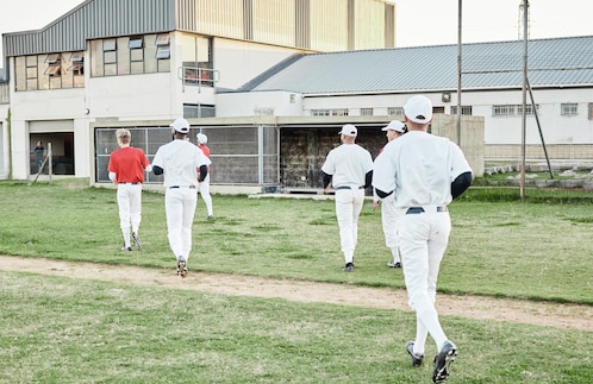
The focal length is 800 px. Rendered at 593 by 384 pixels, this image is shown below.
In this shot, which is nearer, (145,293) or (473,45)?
(145,293)

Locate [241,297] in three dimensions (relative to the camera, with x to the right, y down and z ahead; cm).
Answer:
(-68, 131, 983)

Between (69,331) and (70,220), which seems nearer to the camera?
(69,331)

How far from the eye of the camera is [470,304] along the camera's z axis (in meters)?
9.62

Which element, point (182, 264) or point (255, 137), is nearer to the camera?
point (182, 264)

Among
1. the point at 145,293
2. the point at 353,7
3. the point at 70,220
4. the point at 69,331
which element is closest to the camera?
the point at 69,331

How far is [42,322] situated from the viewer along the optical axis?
850cm

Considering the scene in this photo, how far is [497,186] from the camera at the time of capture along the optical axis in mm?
24790

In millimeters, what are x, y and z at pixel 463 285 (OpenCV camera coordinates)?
(2262, 1272, 10746)

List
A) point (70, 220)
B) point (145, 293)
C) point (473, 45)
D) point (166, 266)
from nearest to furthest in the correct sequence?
point (145, 293) < point (166, 266) < point (70, 220) < point (473, 45)

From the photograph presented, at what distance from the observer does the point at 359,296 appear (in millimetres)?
10208

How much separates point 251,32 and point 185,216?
35400 millimetres

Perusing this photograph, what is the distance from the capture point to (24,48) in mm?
48407

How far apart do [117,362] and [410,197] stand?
2888 mm

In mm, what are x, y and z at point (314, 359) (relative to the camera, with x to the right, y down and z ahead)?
(160, 1455, 6911)

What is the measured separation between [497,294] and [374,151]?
1741 cm

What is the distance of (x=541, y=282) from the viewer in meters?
11.0

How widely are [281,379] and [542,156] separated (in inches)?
1327

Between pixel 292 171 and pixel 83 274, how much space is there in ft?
56.5

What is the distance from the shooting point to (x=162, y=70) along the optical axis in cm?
4230

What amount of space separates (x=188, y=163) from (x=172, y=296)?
245 centimetres

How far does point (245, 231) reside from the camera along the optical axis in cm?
1750

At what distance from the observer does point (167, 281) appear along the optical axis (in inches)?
450
